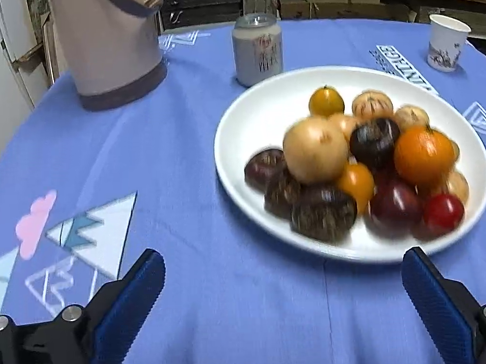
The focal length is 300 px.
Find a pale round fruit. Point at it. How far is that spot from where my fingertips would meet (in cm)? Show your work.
Where the fingertips would meet: at (283, 244), depth ≈ 13.1 cm
Pale round fruit: at (315, 150), depth ≈ 18.4 cm
Forward = object depth − fingertip depth = 18.4 − 13.1 = 5.3 cm
Right of the fingertips ≈ 2.0 cm
Down from the fingertips ≈ -4.5 cm
Total distance = √(forward² + right² + down²) = √(5.3² + 2.0² + (-4.5)²) = 7.2 cm
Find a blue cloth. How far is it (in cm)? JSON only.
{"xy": [167, 158], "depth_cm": 29.2}
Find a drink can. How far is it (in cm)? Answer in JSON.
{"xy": [259, 49], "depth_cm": 34.7}
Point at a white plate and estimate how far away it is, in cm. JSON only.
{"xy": [244, 124], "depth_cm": 29.2}
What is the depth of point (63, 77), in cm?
47.2
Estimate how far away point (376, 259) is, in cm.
16.8
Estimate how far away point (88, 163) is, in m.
0.292
